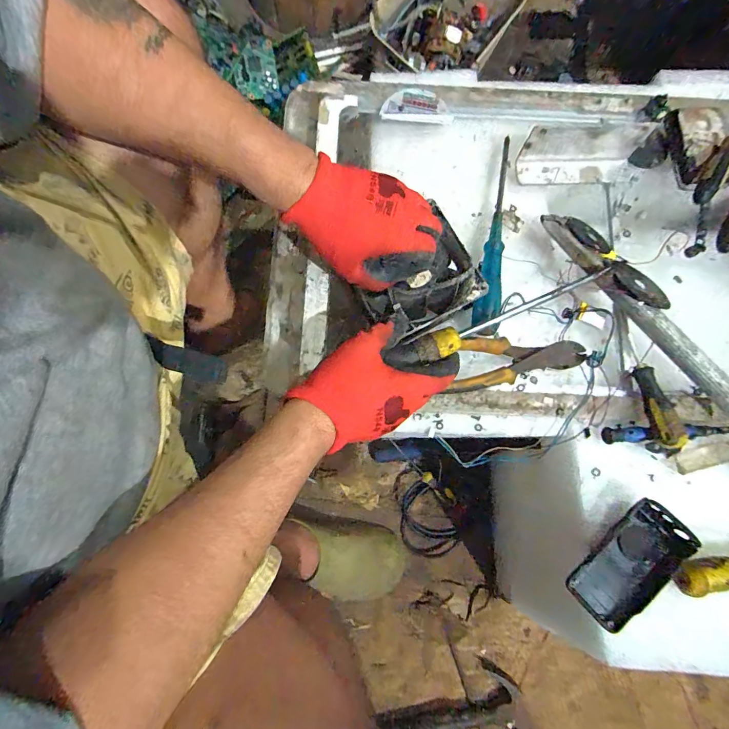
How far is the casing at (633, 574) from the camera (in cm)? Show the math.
Endpoints: (675, 516), (588, 612)
Actual size ~ 12.5 cm
Size in the image = sqrt((675 - 588)**2 + (612 - 516)**2) = 130 px
Focal length ~ 380 px
Distance = focal length * actual size / size in the image = 380 * 12.5 / 130 = 36.5 cm
